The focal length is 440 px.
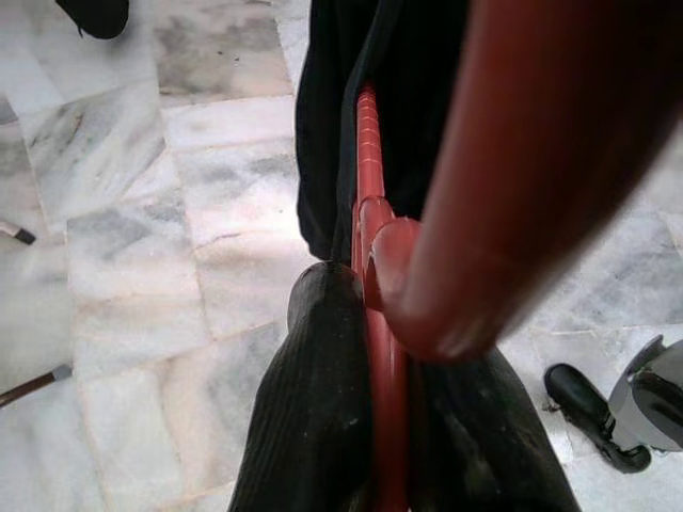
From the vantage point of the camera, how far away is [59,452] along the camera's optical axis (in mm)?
773

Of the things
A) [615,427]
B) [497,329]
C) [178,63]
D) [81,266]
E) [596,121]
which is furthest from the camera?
[178,63]

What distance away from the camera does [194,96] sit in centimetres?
99.9

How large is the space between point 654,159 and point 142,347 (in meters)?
0.894

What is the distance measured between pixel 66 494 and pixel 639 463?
0.950 m

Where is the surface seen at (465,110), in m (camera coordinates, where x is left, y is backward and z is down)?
(-0.017, -0.064, -0.021)

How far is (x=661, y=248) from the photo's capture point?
2.673 feet

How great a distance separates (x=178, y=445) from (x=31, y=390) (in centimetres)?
28.2

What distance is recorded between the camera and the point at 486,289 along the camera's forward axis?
0.242 feet

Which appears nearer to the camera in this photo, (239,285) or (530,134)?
(530,134)

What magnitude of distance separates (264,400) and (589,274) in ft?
2.867

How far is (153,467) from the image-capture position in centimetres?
75.3

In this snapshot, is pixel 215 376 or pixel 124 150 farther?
pixel 124 150

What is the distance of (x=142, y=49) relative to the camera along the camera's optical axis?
105.6 cm

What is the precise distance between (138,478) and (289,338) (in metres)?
0.851

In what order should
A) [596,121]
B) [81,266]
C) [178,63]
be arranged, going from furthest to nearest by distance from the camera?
[178,63] > [81,266] > [596,121]

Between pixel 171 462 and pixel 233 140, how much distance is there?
0.651 meters

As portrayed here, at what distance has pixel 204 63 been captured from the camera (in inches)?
40.47

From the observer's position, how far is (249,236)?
87.9cm

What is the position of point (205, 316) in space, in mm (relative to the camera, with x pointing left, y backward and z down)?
(274, -832, 119)

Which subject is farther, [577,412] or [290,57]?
[290,57]

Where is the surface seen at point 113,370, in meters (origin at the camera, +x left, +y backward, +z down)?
(0.442, -0.811, 0.219)

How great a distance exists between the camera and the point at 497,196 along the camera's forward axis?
63 millimetres
